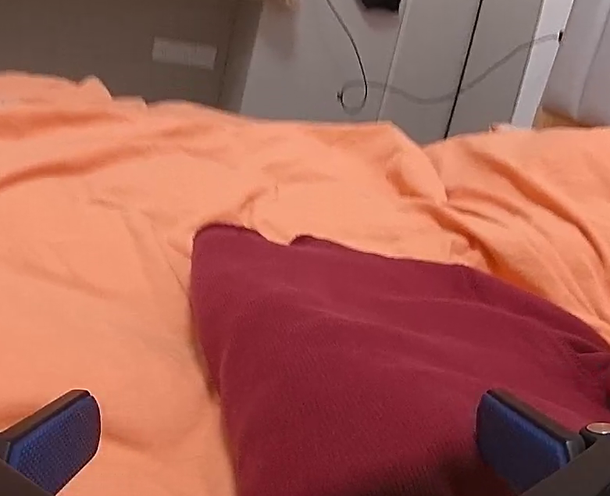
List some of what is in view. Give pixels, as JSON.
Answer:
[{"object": "cable", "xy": [344, 29]}, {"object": "dark red garment", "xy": [360, 372]}]

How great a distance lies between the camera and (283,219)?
0.443 m

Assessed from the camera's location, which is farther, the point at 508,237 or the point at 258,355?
the point at 508,237

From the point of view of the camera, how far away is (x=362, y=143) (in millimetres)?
689

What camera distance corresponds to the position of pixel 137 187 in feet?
1.398

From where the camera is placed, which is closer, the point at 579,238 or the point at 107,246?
the point at 107,246

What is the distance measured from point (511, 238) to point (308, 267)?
209mm

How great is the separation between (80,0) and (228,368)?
2.195 meters

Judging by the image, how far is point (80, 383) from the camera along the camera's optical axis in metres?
0.220

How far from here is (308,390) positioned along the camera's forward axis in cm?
17.6

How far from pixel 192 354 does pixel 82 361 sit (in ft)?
0.181

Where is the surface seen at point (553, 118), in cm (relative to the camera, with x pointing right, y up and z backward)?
(69.4, 36.1, -149.6)

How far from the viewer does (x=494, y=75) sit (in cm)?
197.6

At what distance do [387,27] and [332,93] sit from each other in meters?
0.292

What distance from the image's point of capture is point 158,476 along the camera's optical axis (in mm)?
188

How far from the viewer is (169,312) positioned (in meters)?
0.305

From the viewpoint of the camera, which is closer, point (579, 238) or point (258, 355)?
point (258, 355)

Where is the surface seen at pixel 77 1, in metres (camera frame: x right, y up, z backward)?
(-0.870, 0.953, -1.981)
